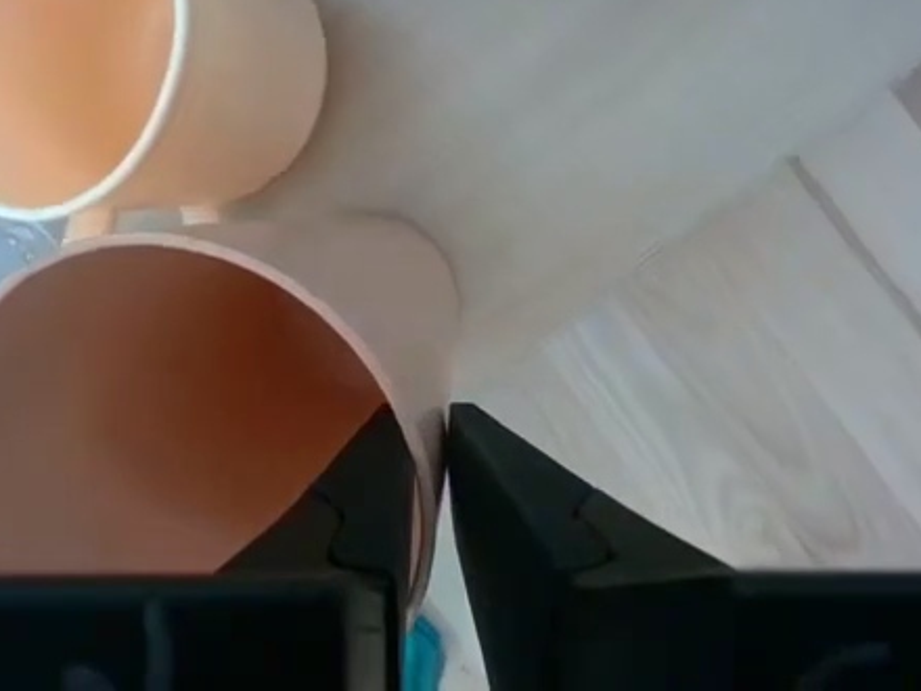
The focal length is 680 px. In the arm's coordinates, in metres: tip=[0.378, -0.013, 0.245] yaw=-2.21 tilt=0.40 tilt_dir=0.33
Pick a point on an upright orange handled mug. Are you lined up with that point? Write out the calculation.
Upright orange handled mug: pixel (174, 403)
Where the gripper would land: (516, 342)
Gap right in the image ~ -0.070 m
Gap up in the image ~ -0.007 m
Image right, in the arm's axes = (cos(yaw), sin(yaw)) = (cos(-2.21), sin(-2.21)) = (-0.597, -0.803)
Image up, in the arm's axes = (-sin(yaw), cos(yaw)) = (0.803, -0.597)
Move = gap right * image right + gap up * image up = -0.070 * (-0.597, -0.803) + (-0.007) * (0.803, -0.597) = (0.036, 0.060) m
Goal = tip + move = (0.378, -0.013) + (0.036, 0.060) = (0.414, 0.047) m
Length of the move = sqrt(0.036**2 + 0.060**2) = 0.070 m
Lined up (within 0.02 m)? 0.070 >= 0.02, so no
